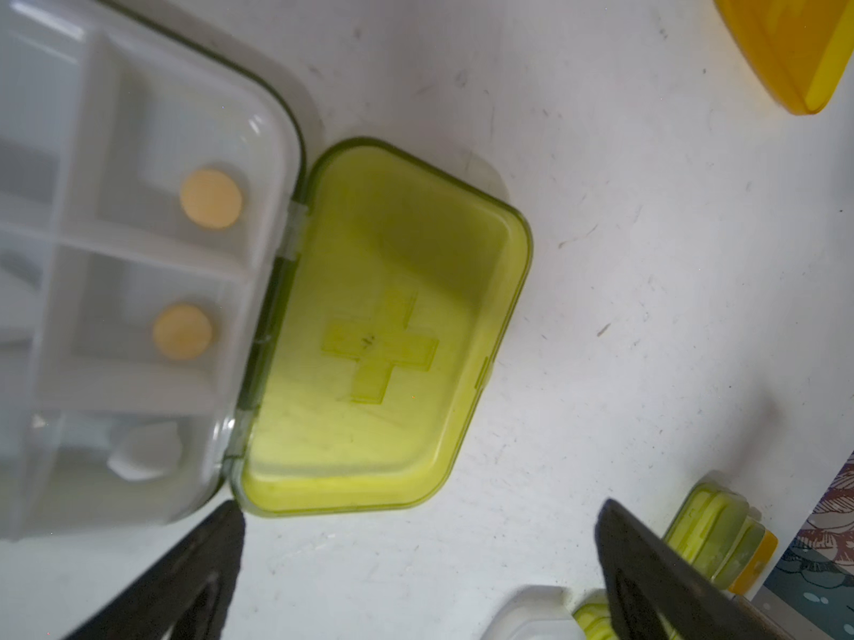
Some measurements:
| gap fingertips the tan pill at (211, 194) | 3.5 inches |
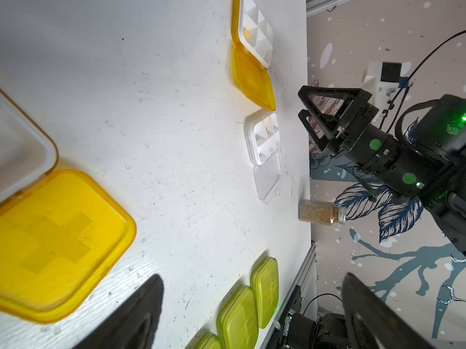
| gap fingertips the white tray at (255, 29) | 12.5 inches |
